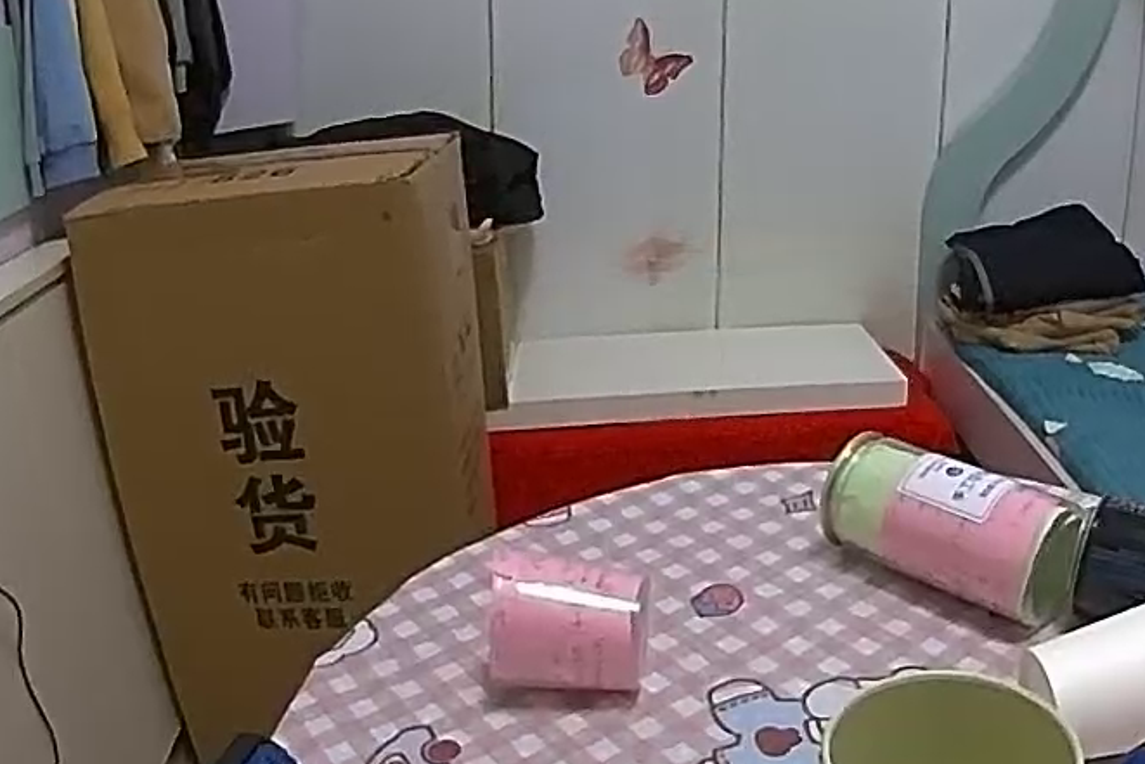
Which way should a virtual pan shift the view, right or left, so that the cardboard box near [276, 316] drifts toward the centre?
Left.

Would you need to subtract from the cardboard box near [276, 316]'s x-coordinate to reach the centre's x?
No.

